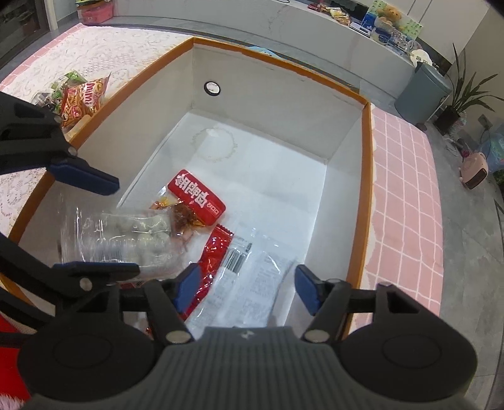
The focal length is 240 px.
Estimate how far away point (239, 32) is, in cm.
132.2
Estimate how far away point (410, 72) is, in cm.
106.6
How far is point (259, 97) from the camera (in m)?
0.26
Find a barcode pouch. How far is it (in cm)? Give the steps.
Position in the image: (240, 298)
Edges: (214, 277), (272, 309)
Apparent size = sqrt((272 - 214)^2 + (309 - 277)^2) = 66 px
Actual size ≈ 6.4 cm
Depth = focal length * actual size / apparent size = 240 * 6.4 / 66 = 23.3 cm
